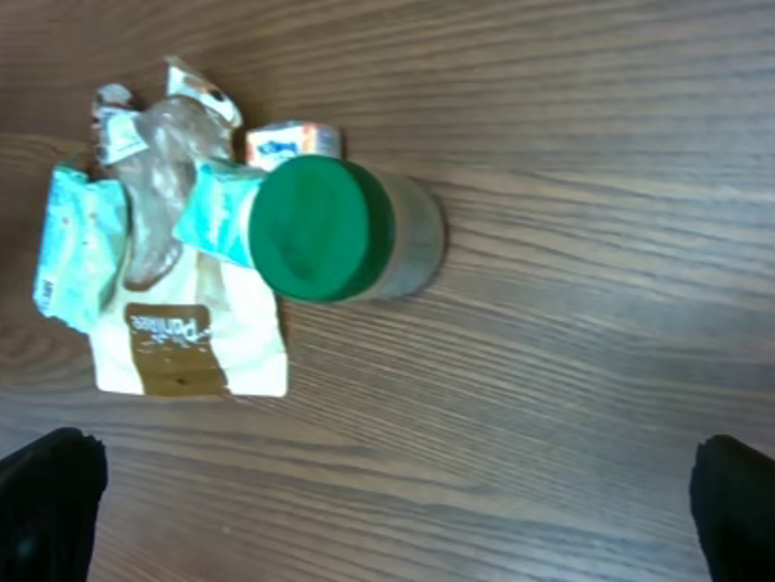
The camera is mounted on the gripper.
Would a small pan to the right move the teal packet at pixel <87, 205> closer to the edge of the picture?
A. no B. yes
-> B
If an ultrasonic sensor beside the lens pinged both, which echo would return last: the teal packet at pixel <87, 205> or the jar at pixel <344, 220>?
A. the teal packet B. the jar
-> A
Cutting a strip off one side of this photo to lose the teal packet at pixel <87, 205> but keep the jar, which side should I cut, left or right?
A. right B. left
-> B
To make 'the teal packet at pixel <87, 205> is ___ the camera than the jar' true, which would you put in the blank, closer to or farther from?
A. farther from B. closer to
-> A
